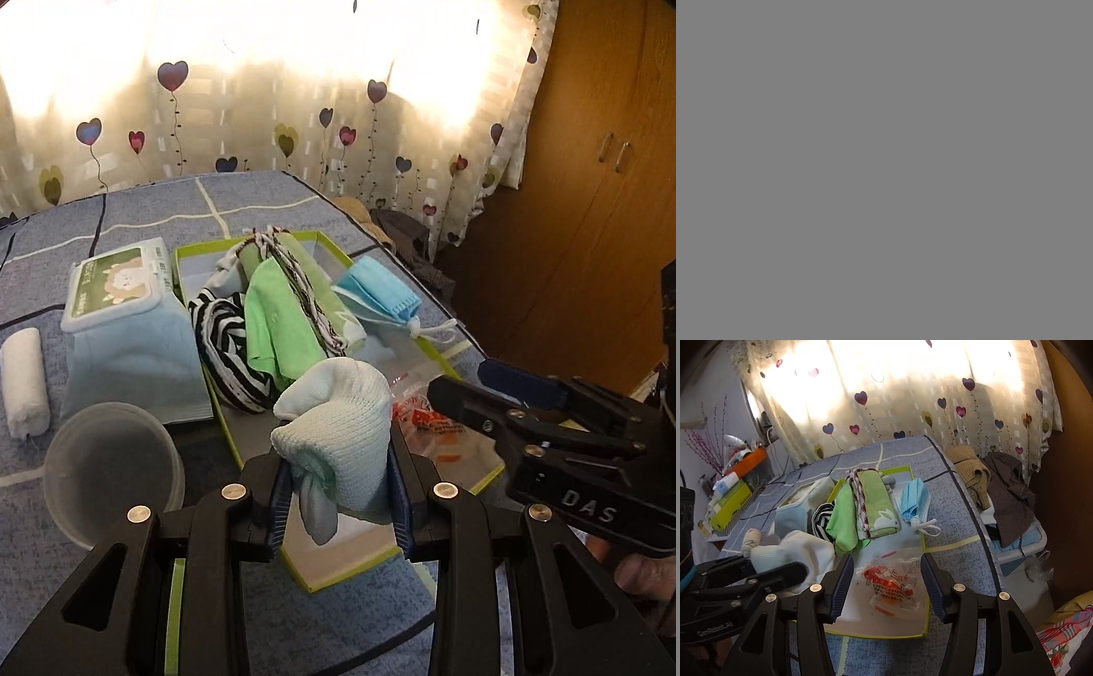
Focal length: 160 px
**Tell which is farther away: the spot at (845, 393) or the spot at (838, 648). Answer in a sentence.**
From the camera's viewpoint, the farther of the spot at (845, 393) and the spot at (838, 648) is the spot at (845, 393).

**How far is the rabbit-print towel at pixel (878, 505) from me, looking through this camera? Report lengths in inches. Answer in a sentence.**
The distance from the camera to the rabbit-print towel at pixel (878, 505) is 8.6 inches.

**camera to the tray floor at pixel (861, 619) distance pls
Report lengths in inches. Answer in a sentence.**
Looking through the camera, the tray floor at pixel (861, 619) is about 5.6 inches away.

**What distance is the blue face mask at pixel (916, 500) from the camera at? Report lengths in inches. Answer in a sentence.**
In this image, the depth of the blue face mask at pixel (916, 500) is roughly 6.9 inches.

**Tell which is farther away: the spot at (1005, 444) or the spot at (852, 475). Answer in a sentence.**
Of the spot at (1005, 444) and the spot at (852, 475), the more distant from the viewpoint is the spot at (1005, 444).

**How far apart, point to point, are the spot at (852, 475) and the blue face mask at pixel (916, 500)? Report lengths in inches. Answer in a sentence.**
The blue face mask at pixel (916, 500) lies at a distance from the spot at (852, 475) of about 4.5 inches.

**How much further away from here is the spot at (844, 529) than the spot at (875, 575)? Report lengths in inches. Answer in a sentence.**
The additional distance from the camera to the spot at (844, 529), beyond the spot at (875, 575), is 1.8 inches.

